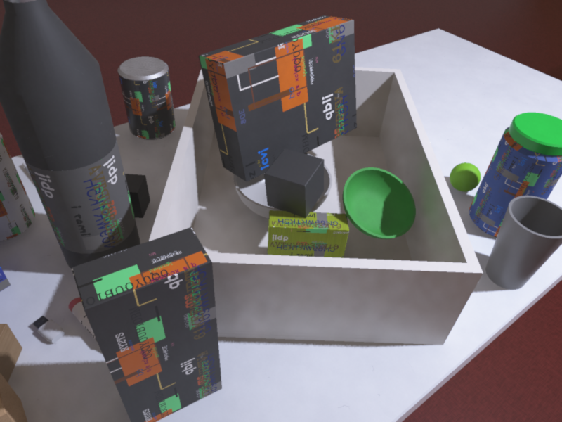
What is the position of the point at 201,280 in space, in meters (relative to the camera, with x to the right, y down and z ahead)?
(-0.055, 0.048, 0.317)

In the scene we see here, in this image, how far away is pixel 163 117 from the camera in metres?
0.711

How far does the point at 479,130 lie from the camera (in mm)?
805

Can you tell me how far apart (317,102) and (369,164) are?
0.162m

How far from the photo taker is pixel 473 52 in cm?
105.5

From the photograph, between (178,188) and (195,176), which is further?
(195,176)

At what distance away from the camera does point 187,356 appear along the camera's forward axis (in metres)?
0.370

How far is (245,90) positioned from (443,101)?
0.509m

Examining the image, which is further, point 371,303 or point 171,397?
point 371,303

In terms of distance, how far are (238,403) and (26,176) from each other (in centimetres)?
45.6

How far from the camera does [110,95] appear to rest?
210.8 centimetres

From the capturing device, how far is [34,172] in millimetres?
432

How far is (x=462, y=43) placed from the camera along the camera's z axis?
1091mm

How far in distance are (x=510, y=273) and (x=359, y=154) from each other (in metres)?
0.295

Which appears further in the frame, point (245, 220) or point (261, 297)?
point (245, 220)

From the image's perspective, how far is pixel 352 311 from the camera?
0.445 meters

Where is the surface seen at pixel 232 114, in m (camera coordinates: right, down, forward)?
(-0.055, -0.111, 0.522)

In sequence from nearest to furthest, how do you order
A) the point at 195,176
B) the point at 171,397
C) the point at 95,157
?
the point at 171,397, the point at 95,157, the point at 195,176

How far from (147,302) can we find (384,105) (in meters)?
0.546

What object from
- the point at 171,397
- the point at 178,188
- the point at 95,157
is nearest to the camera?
the point at 171,397

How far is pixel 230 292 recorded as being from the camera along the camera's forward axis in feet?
1.398

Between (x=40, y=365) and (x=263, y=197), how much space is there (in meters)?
0.330

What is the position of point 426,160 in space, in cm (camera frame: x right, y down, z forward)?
(17.0, -5.9, 52.9)
